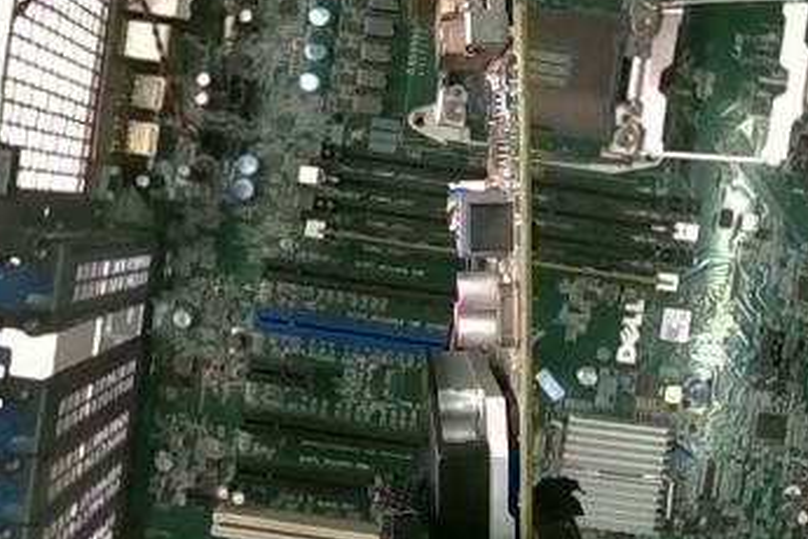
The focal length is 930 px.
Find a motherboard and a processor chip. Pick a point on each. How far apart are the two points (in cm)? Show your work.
Motherboard: pixel (296, 137), depth ≈ 36.9 cm
Processor chip: pixel (577, 48), depth ≈ 37.0 cm
Offset in the image plane ≈ 11.8 cm
Depth offset = 37.0 − 36.9 = 0.1 cm
Straight-line distance = √(offset in the image plane² + depth offset²) = √(11.8² + 0.1²) = 11.8 cm
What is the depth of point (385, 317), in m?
0.371
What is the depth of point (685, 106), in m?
0.373
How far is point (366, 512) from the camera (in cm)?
37.1
